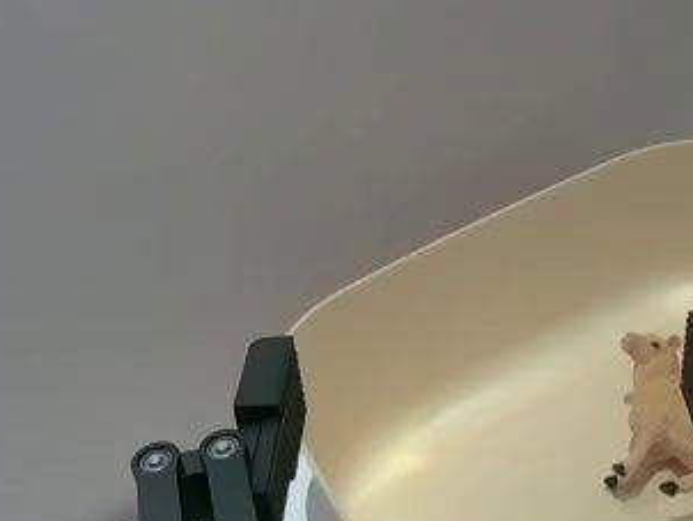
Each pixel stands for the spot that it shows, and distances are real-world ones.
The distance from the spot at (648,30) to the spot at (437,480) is 24.1 centimeters.
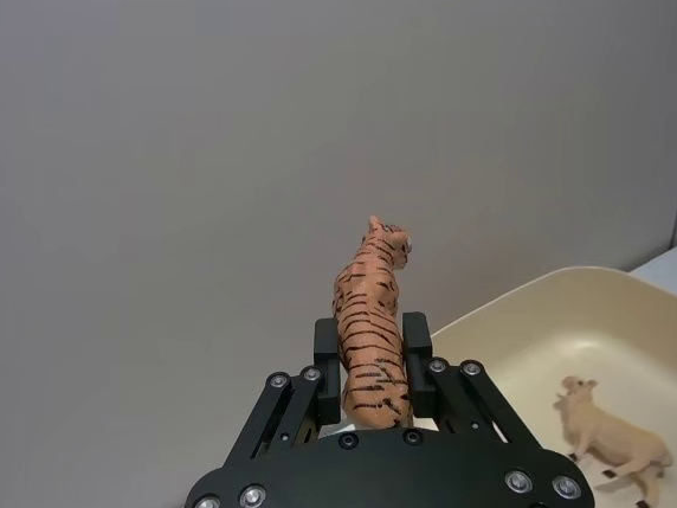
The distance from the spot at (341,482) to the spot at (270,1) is 22.3 centimeters.
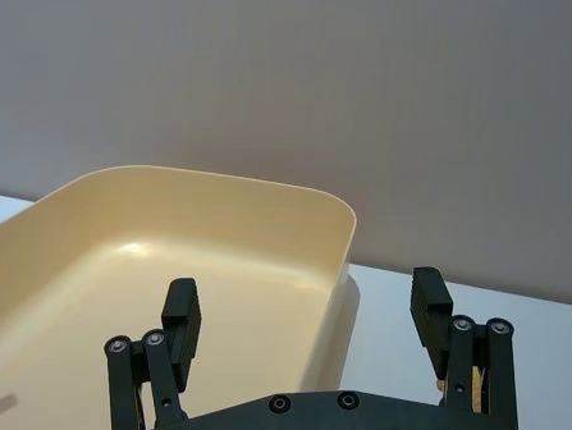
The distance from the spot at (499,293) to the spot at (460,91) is 18.4 centimeters.
